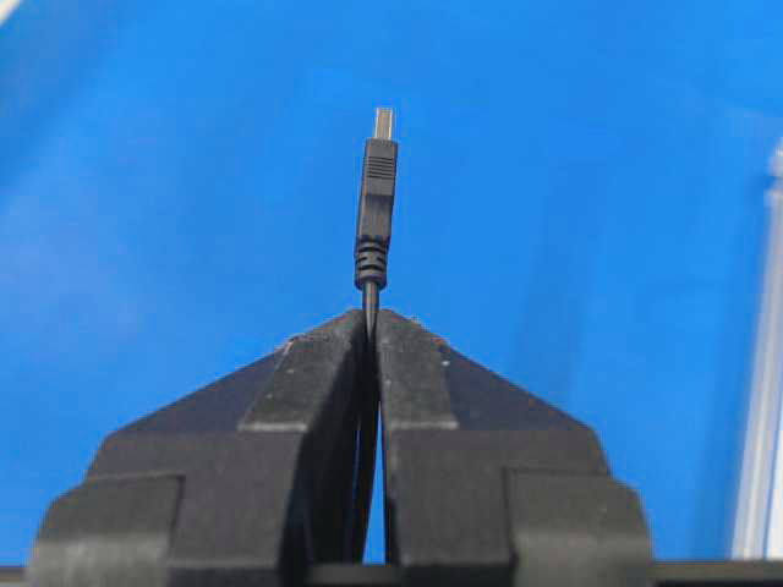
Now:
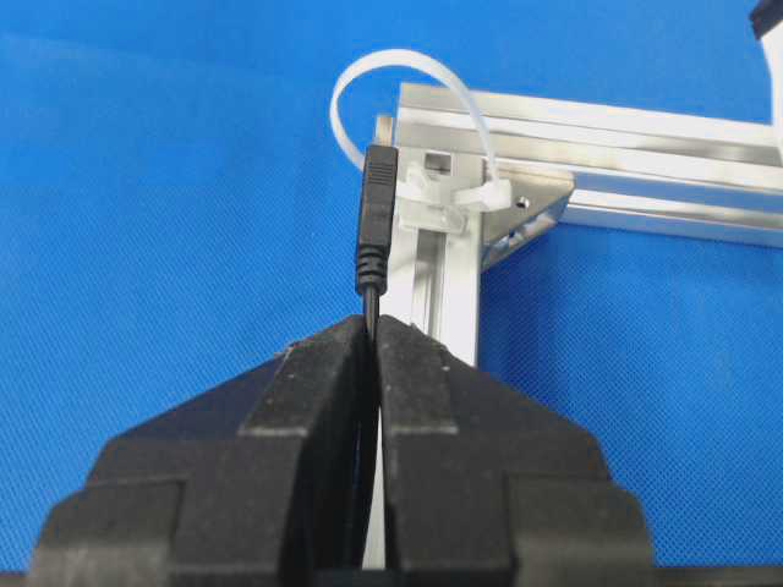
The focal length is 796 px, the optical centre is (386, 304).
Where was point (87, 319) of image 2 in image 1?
[511, 266]
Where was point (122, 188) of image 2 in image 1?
[540, 158]
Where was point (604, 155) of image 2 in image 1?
out of view
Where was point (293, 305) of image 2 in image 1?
[696, 290]
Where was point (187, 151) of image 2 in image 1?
[597, 135]
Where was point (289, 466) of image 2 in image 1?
on the gripper
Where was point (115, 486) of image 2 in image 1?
on the gripper
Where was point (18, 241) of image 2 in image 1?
[450, 187]
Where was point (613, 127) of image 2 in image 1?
out of view
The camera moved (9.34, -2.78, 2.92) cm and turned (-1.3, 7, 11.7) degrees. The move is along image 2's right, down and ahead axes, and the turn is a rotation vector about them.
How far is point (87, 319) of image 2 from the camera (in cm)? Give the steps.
Same point in image 1: (511, 266)
Lens distortion: small
With the camera's turn undone = (511, 266) rotated by (1.3, -7, -11.7) degrees = (402, 234)
Parallax in x = 402 − 87 = 315 px
Pixels from centre = 402 − 386 = 16 px
Depth = (focal length × move right − pixels from centre × move ahead) ÷ parallax = (796 × 9.34 − 16 × 2.92) ÷ 315 = (7434.64 − 46.72) ÷ 315 = 7387.92 ÷ 315 = 23.5 cm
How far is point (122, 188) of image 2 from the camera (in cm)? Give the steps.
Same point in image 1: (540, 158)
Lens distortion: small
With the camera's turn undone = (540, 158) rotated by (1.3, -7, -11.7) degrees = (408, 123)
Parallax in x = 408 − 122 = 286 px
Pixels from centre = 408 − 386 = 22 px
Depth = (focal length × move right − pixels from centre × move ahead) ÷ parallax = (796 × 9.34 − 22 × 2.92) ÷ 286 = (7434.64 − 64.24) ÷ 286 = 7370.4 ÷ 286 = 25.8 cm
